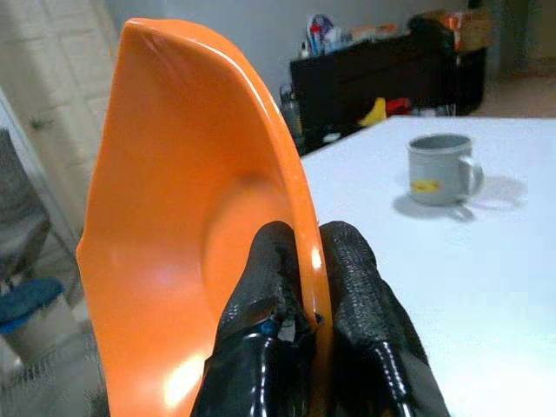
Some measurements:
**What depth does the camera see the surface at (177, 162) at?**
approx. 16.3 cm

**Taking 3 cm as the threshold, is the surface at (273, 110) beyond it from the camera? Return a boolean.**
true

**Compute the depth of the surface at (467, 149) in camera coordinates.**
approx. 44.3 cm

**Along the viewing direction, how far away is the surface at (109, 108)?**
approx. 14.7 cm

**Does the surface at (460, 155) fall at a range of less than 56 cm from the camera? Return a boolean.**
true

